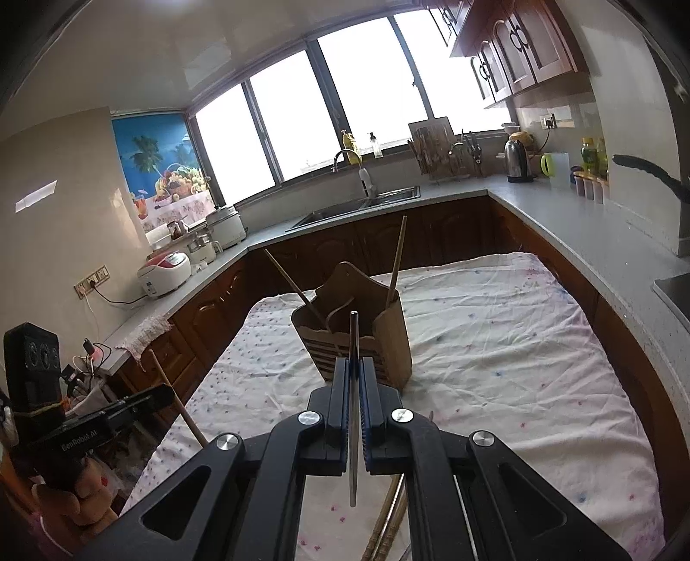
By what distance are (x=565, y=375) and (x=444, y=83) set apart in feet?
6.720

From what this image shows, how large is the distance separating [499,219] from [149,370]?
1.666 m

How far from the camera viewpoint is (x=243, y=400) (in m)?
0.449

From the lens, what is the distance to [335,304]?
0.409 meters

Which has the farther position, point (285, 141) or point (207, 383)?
point (285, 141)

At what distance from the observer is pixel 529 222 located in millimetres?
668

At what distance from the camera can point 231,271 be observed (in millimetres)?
1445

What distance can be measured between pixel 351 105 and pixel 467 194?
1.208m

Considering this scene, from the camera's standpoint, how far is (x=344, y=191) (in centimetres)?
187.4

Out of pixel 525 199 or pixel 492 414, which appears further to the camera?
pixel 525 199

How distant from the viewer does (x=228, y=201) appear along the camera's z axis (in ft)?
7.404

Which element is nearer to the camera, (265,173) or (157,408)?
(157,408)

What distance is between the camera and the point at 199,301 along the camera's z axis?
1.194m

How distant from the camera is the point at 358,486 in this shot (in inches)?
10.16

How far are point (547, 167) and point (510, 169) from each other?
0.269 m

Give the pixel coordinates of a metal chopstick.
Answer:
[354, 341]

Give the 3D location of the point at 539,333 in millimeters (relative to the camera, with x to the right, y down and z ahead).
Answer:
(311, 63, 354)

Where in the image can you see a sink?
(362, 204)

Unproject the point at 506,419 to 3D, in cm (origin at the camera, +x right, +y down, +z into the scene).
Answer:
(19.5, 15.6, 26.5)
